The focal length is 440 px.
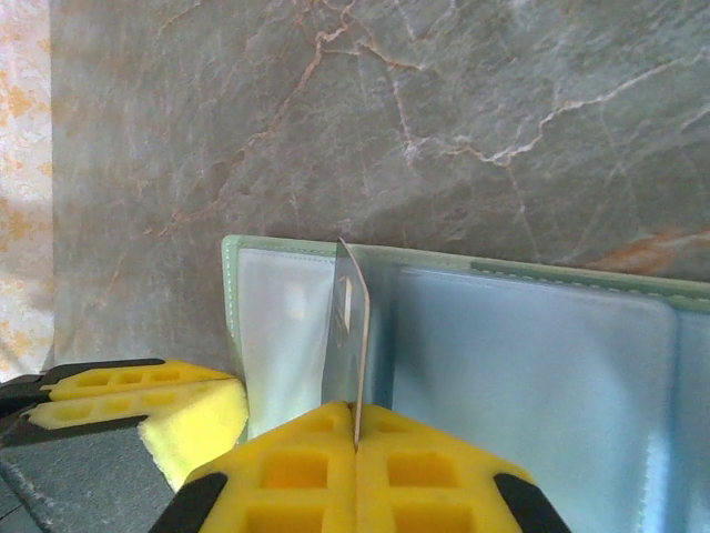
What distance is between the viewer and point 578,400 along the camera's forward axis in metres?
0.078

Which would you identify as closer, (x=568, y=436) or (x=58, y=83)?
(x=568, y=436)

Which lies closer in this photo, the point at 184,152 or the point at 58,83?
the point at 184,152

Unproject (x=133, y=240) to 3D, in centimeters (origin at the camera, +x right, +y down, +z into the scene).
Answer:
(-14.0, -1.4, 26.7)

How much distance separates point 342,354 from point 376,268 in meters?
0.025

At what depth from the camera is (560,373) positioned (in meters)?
0.081

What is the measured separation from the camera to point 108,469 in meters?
0.121

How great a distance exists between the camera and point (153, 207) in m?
0.240

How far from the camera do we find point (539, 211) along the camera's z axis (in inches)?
3.43

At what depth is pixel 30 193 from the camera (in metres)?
0.510

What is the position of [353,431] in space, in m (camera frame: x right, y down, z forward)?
(-0.001, 0.030, 0.077)

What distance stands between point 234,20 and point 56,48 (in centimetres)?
36.6

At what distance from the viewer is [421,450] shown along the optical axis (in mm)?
71

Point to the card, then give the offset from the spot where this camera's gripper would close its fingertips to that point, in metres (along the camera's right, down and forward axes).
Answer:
(350, 323), offset (-0.003, -0.019, 0.021)

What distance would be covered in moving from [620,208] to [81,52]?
1.368ft

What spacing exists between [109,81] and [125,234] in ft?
0.366

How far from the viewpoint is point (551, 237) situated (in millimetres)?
85

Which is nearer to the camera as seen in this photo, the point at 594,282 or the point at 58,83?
the point at 594,282
